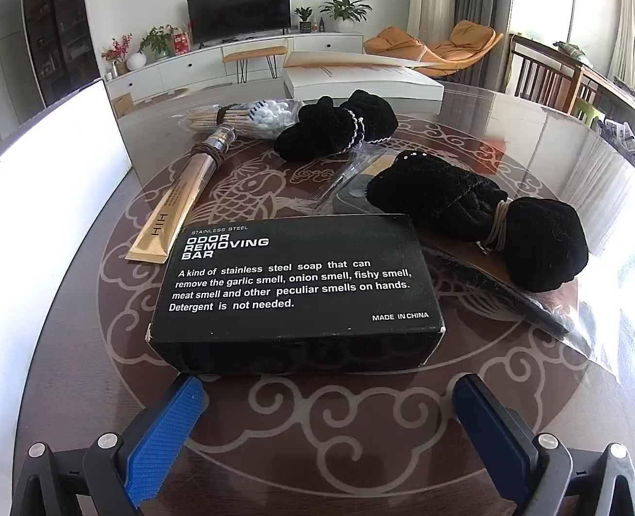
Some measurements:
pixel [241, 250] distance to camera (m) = 0.114
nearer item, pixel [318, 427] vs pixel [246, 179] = pixel [318, 427]
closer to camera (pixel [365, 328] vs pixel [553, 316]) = pixel [365, 328]
